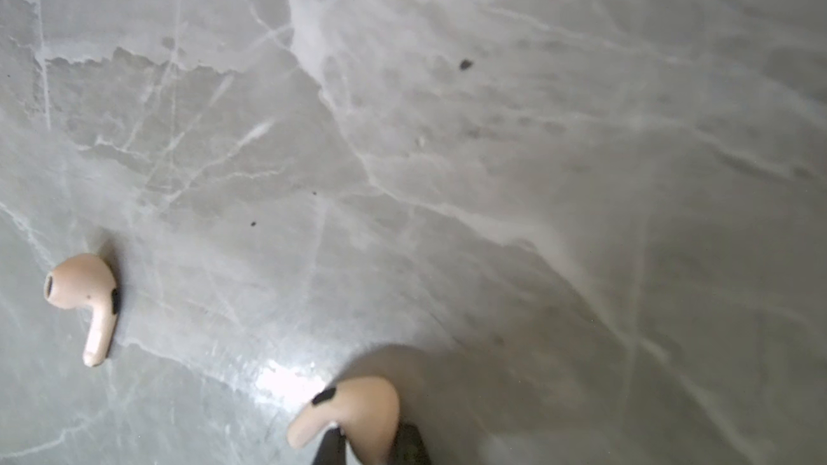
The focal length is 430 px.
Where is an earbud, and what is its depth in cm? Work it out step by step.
Pixel: (79, 285)
Edge pixels: (64, 261), (110, 338)
Apparent size = sqrt((110 - 64)**2 + (338 - 261)**2) = 90 px
Actual size ~ 2.6 cm
Depth = focal length * actual size / apparent size = 430 * 2.6 / 90 = 12.4 cm
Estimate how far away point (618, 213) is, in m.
0.080
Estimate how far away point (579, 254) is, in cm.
8.3
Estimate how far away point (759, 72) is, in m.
0.071
